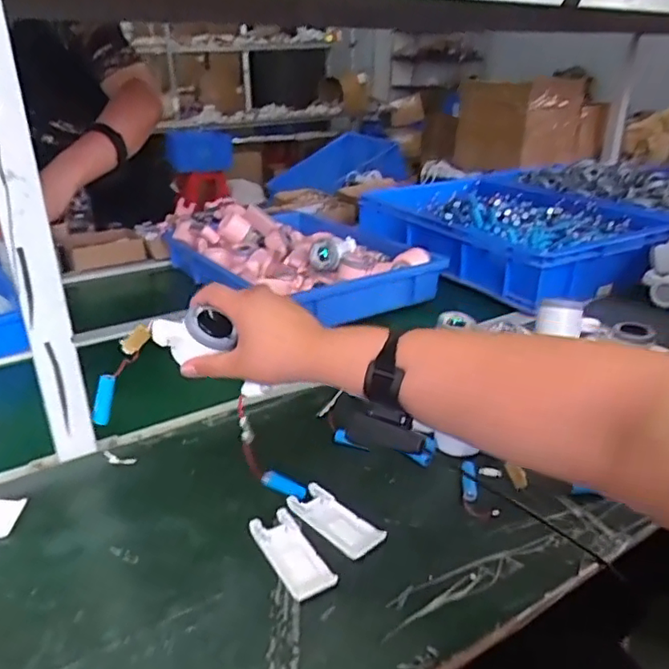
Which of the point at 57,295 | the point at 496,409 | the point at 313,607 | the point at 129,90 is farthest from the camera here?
the point at 129,90

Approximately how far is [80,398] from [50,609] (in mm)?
216

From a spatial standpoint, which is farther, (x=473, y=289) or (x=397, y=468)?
(x=473, y=289)

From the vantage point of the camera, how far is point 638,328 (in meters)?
0.848

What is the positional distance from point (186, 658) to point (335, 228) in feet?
3.328

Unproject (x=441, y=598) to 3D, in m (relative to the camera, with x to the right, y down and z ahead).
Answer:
(0.092, 0.227, 0.501)

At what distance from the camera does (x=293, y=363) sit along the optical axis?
545mm

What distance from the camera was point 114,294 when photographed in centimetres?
129.7

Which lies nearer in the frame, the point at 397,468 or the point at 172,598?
the point at 172,598

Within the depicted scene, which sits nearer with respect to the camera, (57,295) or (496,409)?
(496,409)

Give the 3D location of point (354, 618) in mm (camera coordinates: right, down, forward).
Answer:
(16, 235, 483)

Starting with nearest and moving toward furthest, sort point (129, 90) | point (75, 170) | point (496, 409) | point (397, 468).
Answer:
point (496, 409) < point (397, 468) < point (75, 170) < point (129, 90)

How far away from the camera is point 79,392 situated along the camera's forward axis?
630 mm

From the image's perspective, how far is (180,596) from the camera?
503mm

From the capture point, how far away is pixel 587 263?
1.018 metres

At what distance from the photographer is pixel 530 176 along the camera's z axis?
4.948 feet

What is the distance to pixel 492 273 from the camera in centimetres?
106.4

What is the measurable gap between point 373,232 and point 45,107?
0.771 metres

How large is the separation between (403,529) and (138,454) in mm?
312

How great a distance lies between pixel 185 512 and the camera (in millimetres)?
598

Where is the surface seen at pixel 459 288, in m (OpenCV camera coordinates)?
(0.239, -0.088, 1.118)

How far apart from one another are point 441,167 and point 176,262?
0.998 meters

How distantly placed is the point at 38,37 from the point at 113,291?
1.689 ft
